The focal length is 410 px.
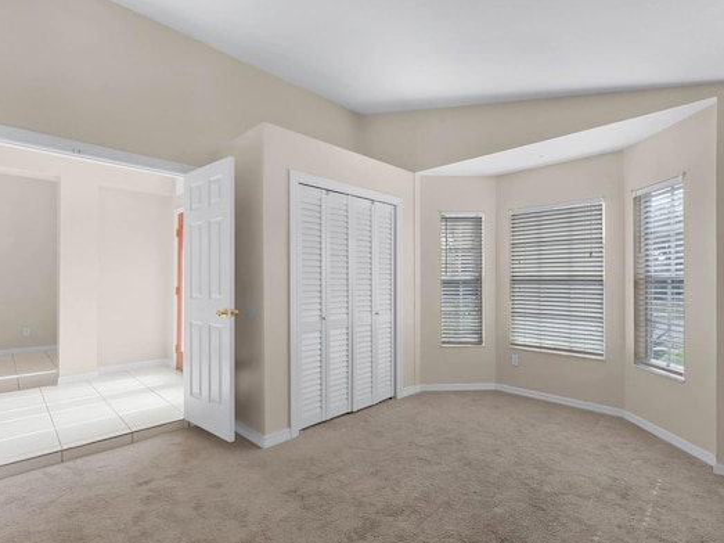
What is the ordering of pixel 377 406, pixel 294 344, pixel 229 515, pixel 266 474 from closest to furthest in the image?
pixel 229 515, pixel 266 474, pixel 294 344, pixel 377 406

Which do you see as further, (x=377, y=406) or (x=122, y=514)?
(x=377, y=406)

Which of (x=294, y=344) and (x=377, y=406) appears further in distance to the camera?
(x=377, y=406)

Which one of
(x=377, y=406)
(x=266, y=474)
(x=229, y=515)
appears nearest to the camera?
(x=229, y=515)

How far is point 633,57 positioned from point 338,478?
3.41 meters

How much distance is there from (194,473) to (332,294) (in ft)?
5.46

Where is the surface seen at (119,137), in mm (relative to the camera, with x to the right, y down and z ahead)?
(-1791, -990, 3058)

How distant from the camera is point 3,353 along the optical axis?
20.5ft

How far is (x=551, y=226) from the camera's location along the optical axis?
13.7ft

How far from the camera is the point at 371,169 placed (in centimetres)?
396

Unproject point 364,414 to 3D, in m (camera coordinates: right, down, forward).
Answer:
(0.03, 1.31, 3.73)

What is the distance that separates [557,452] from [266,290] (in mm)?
2458

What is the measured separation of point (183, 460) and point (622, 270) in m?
3.97

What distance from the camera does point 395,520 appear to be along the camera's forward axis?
2147 mm

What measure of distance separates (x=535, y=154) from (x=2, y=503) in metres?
4.65

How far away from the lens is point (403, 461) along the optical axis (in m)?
2.81

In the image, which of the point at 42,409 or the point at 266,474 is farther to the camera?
the point at 42,409

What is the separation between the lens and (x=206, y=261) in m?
3.24

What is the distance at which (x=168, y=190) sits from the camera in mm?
5597

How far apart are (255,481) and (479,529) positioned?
53.4 inches

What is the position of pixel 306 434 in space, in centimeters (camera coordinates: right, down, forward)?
(-44, 131, 328)

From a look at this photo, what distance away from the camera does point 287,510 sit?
2.24 metres

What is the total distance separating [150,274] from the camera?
5733 mm
